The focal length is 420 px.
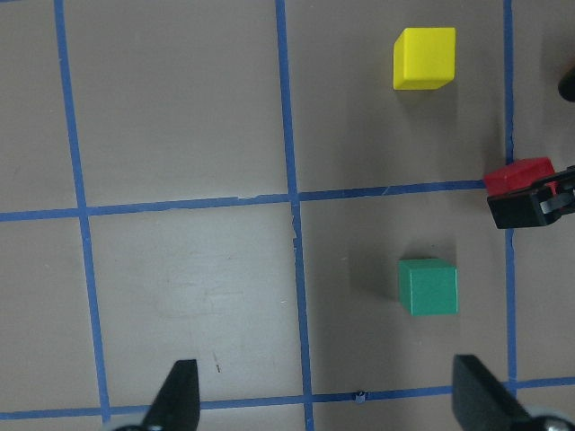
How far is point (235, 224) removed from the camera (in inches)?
18.53

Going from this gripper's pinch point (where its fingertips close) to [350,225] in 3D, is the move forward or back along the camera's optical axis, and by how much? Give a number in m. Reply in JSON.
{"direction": "forward", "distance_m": 0.310}

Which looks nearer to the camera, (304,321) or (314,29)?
(314,29)

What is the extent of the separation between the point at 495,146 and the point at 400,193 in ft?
0.38

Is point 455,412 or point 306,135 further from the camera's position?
point 306,135

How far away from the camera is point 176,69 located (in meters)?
0.45

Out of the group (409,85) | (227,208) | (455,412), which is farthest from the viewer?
(227,208)

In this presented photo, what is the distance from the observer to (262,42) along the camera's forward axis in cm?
45.1

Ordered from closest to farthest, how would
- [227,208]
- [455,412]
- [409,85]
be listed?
1. [455,412]
2. [409,85]
3. [227,208]

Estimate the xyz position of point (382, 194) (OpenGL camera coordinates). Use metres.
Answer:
(0.104, 0.026, -0.467)

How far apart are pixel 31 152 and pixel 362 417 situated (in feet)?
1.60

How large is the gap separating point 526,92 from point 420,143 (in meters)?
0.13

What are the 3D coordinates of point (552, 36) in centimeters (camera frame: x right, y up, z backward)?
(28.5, 19.6, -44.9)

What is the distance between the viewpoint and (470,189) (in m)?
0.47

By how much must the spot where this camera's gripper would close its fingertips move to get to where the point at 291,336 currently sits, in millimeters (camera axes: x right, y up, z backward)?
(-10, -81, -323)

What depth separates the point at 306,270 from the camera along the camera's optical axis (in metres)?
0.48

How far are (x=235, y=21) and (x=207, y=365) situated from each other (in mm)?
389

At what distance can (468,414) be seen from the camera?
0.13 m

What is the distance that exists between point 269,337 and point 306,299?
62 mm

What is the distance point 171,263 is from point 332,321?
0.648ft

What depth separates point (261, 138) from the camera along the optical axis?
46.1 cm

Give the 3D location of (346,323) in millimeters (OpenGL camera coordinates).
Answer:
(65, -123, -482)

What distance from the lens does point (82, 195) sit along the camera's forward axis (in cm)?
46.9

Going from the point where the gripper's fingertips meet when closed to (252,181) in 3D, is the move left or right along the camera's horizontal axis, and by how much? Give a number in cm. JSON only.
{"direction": "left", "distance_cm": 5.4}

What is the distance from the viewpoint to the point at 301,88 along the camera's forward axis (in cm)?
45.6

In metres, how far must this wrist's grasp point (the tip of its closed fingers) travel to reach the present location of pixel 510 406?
0.07

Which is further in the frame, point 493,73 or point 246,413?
point 246,413
